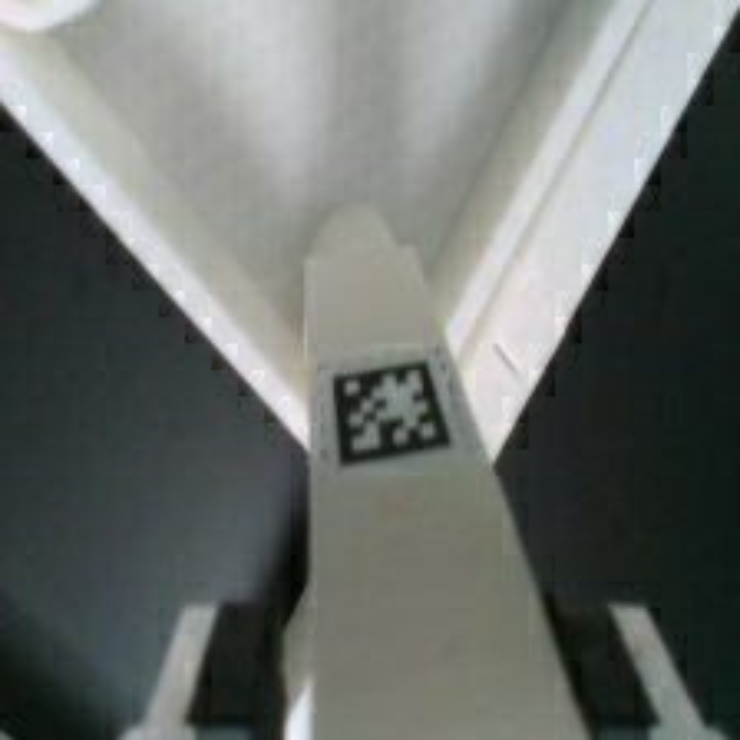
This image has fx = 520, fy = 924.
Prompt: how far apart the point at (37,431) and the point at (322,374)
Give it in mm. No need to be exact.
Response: 121 mm

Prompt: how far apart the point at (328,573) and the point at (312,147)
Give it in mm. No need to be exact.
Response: 109 mm

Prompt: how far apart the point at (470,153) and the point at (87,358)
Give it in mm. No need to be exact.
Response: 130 mm

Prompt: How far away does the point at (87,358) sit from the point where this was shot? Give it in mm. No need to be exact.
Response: 171 mm

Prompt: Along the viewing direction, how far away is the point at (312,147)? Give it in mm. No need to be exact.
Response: 162 mm

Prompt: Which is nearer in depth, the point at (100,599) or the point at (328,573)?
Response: The point at (328,573)

